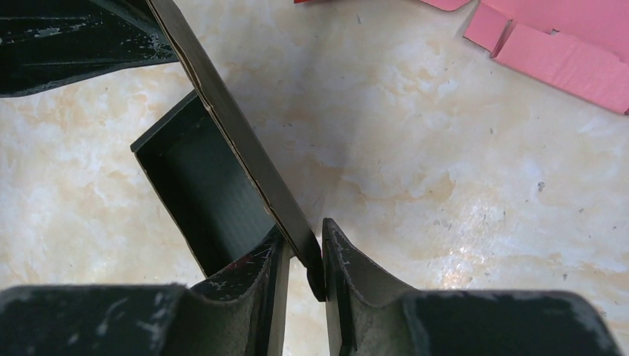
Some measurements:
What depth does the camera see the surface at (348, 198) at? A rough figure will do. about 224 millimetres
Give me the range from the camera to the surface at (339, 136). A rough figure will do. about 223 millimetres
Find the distance between the surface at (41, 165) and the surface at (147, 22). A rough figure will do. about 246 millimetres
Is it more than 20 millimetres from the camera to the surface at (21, 329)? yes
